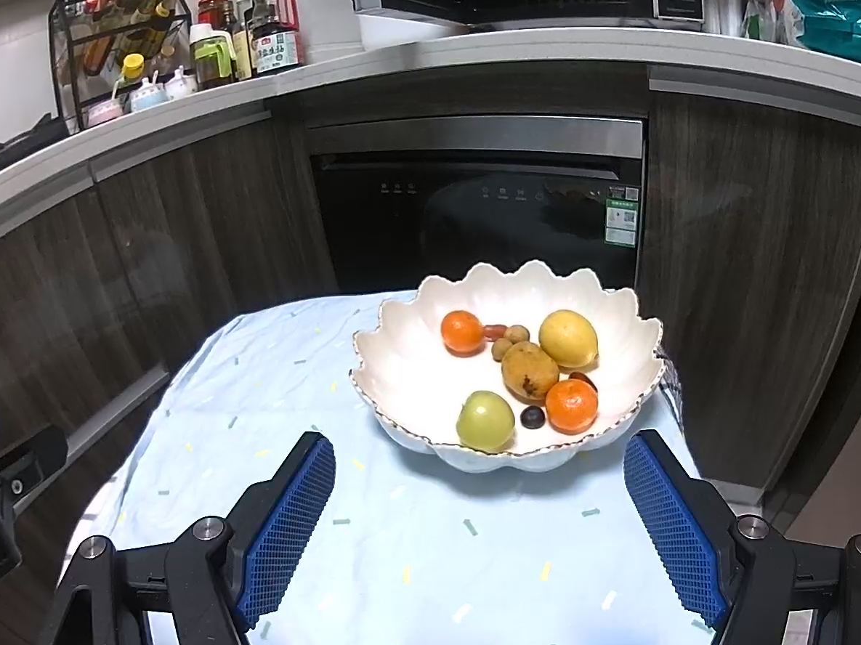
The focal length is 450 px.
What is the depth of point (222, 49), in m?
0.698
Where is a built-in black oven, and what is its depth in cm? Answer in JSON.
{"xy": [418, 199], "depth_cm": 70.1}
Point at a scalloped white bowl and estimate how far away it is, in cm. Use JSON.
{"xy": [413, 383], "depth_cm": 43.5}
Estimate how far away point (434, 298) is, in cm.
49.5
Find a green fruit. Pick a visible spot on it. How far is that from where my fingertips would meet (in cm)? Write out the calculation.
Where the fingertips would meet: pixel (482, 438), depth: about 12.9 cm
Green fruit: pixel (486, 418), depth: about 34.3 cm
Ahead = object depth - fingertip depth = 34.3 - 12.9 = 21.4 cm
Right of the fingertips: about 0.5 cm
Down from the fingertips: about 4.4 cm
Straight-line distance = sqrt(ahead^2 + right^2 + down^2) = sqrt(21.4^2 + 0.5^2 + 4.4^2) = 21.9 cm
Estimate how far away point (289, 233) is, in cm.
80.9
